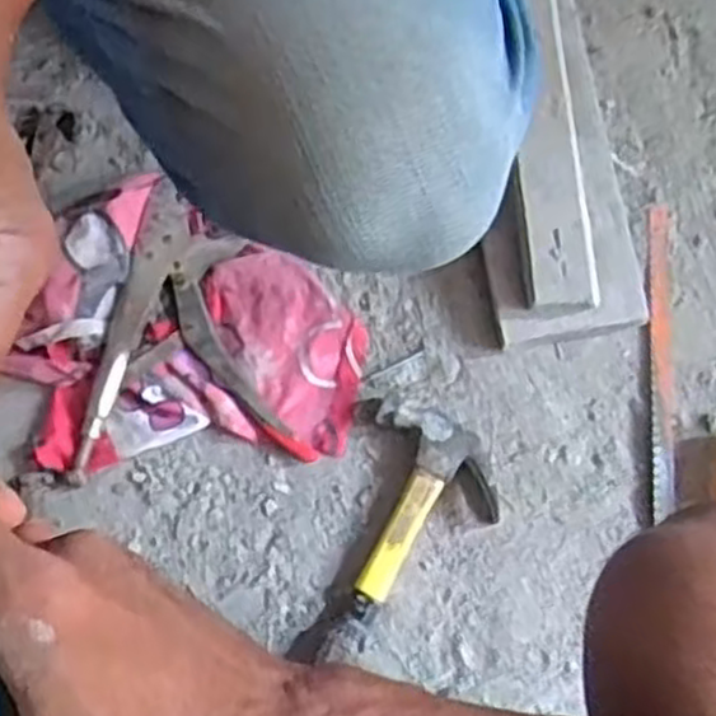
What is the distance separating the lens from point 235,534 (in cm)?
62.5

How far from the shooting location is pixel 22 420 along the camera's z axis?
65.8cm

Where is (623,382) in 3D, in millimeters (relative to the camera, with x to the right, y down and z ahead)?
(175, 16, 638)

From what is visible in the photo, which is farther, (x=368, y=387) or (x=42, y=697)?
(x=368, y=387)

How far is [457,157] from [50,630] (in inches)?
7.69

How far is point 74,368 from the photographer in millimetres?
646

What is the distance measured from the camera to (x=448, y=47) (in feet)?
1.039

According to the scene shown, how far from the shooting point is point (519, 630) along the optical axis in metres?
0.595

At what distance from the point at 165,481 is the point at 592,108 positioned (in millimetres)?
388

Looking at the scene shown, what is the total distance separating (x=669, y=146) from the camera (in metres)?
0.675

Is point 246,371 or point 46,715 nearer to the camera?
point 46,715

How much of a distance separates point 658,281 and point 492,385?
13.4cm

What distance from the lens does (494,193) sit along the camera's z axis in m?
0.358

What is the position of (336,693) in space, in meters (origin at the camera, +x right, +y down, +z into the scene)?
(-0.006, 0.094, 0.272)

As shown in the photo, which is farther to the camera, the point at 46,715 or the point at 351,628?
the point at 351,628

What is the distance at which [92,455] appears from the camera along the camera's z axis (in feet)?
2.096

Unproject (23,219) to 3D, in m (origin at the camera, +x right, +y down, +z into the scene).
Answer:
(-0.089, -0.037, 0.256)

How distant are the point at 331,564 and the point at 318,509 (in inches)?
1.40

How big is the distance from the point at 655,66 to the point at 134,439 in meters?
0.452

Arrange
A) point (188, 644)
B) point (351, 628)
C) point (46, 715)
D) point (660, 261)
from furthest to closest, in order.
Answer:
point (660, 261) → point (351, 628) → point (188, 644) → point (46, 715)

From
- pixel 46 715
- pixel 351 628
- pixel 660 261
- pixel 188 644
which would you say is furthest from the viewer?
pixel 660 261

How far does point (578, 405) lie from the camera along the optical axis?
636 millimetres

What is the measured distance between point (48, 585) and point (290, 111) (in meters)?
0.165
